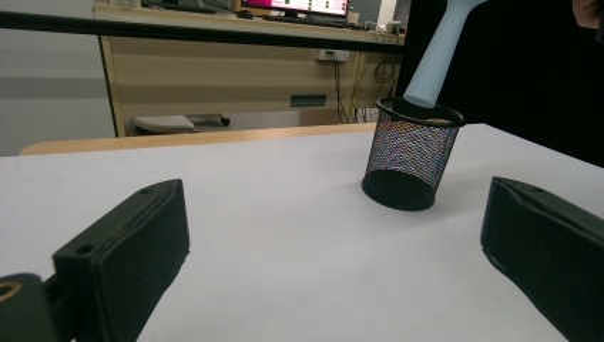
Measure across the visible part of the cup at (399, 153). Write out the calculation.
Actual span ≈ 7.3 cm
Edges: (372, 148), (446, 162)
Span in pixels = √((446 - 372)² + (162 - 148)²) = 75 px
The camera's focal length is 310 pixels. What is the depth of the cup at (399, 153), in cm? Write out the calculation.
Depth = focal length × actual span / span in pixels = 310 × 7.3 / 75 = 30.2 cm
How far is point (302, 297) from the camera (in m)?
0.210
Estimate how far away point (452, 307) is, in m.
0.215
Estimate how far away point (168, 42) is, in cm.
123.4
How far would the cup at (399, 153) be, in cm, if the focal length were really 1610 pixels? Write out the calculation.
Depth = focal length × actual span / span in pixels = 1610 × 7.3 / 75 = 156.7 cm
